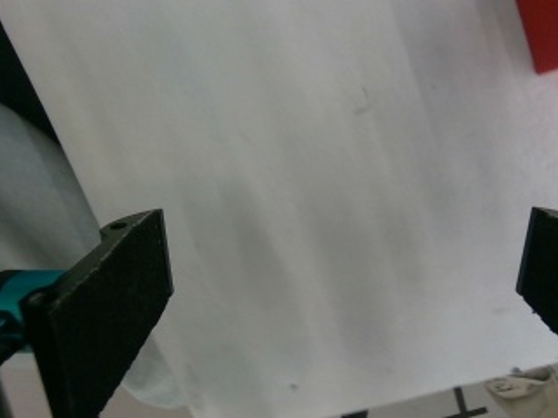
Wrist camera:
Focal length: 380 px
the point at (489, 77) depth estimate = 11 cm
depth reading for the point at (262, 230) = 13 cm
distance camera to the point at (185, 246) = 13 cm
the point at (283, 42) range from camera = 11 cm
